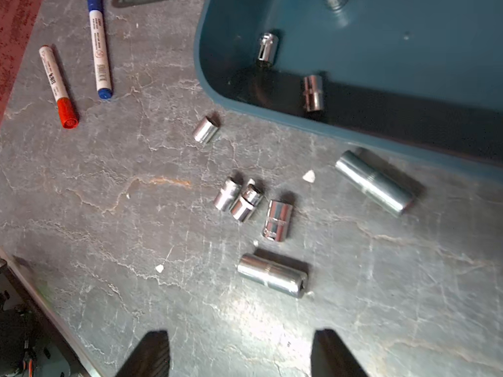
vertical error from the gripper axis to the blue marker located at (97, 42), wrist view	3 cm up.
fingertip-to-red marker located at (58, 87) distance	42 cm.
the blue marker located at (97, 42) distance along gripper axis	35 cm.
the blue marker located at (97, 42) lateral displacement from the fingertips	17 cm left.
